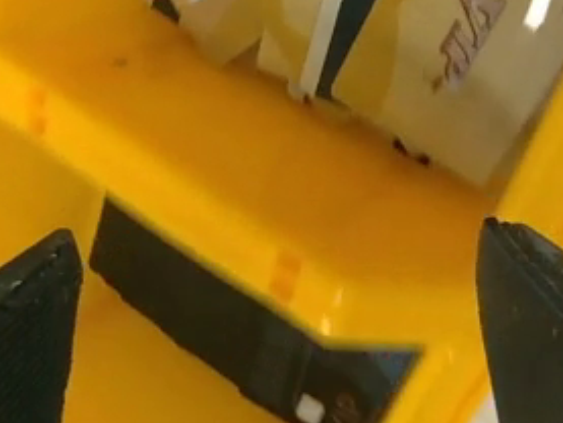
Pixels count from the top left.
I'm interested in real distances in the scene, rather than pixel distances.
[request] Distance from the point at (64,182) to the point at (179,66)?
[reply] 7.7 centimetres
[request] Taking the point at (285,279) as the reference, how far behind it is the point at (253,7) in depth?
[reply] 4.7 centimetres
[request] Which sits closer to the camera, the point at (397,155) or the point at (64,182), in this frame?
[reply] the point at (397,155)
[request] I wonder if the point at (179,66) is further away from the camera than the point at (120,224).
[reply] no
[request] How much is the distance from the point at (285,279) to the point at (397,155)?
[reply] 6.7 centimetres
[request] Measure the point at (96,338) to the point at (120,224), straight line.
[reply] 4.5 centimetres
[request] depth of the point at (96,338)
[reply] 34.2 centimetres
